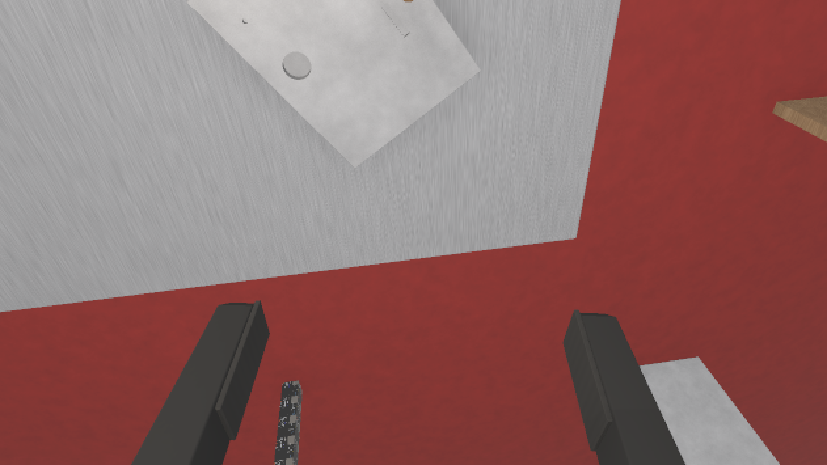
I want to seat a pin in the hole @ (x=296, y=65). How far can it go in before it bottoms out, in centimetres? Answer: 0.8
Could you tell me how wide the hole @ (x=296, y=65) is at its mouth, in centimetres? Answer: 2.6
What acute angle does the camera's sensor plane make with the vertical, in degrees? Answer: 53
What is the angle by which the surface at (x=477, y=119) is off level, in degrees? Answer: 0
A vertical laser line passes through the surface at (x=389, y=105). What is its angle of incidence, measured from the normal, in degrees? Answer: 0
